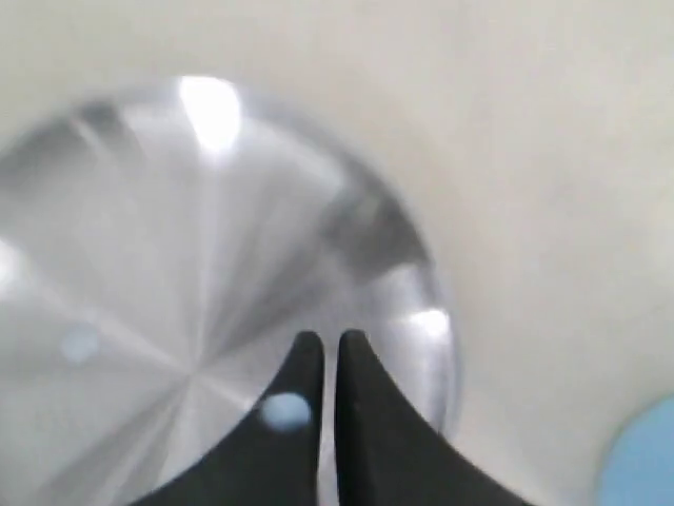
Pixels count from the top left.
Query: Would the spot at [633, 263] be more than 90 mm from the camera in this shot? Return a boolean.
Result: true
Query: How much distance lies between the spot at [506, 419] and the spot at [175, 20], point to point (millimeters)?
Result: 195
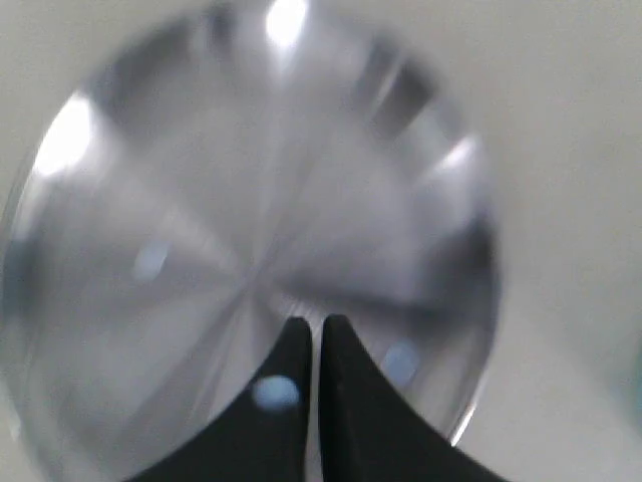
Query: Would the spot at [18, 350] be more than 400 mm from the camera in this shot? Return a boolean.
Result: false
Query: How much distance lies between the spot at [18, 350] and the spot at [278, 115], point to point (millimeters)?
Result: 143
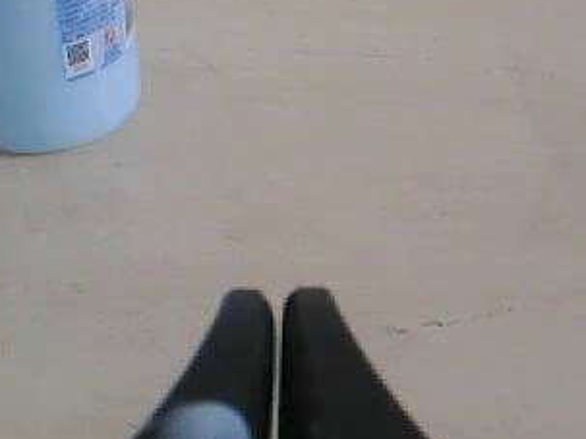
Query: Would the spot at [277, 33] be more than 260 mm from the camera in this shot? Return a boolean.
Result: true
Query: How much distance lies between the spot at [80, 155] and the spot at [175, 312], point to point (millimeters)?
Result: 107
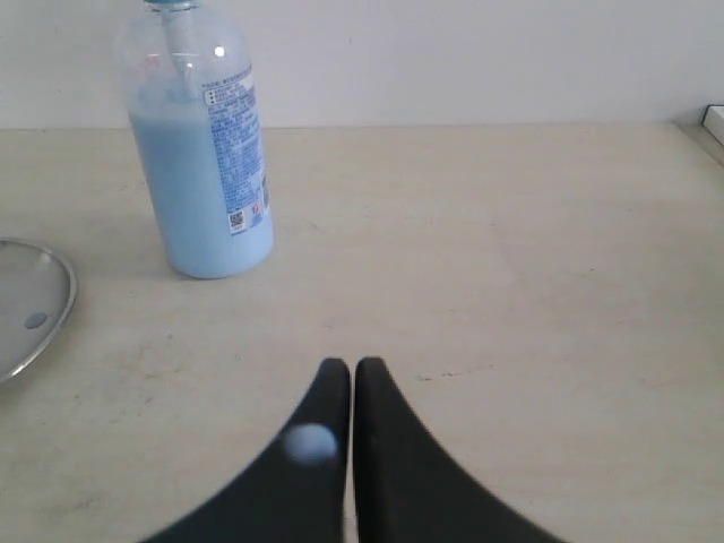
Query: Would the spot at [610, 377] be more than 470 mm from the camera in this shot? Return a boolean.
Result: false
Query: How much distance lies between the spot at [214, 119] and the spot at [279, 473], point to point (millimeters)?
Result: 313
